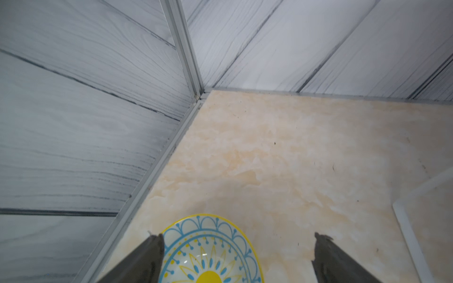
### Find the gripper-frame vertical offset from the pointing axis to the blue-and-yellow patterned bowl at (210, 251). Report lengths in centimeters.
down by 8.4 cm

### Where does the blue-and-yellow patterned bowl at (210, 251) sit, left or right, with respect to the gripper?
left

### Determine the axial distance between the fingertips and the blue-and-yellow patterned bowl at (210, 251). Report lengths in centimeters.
4.6 cm

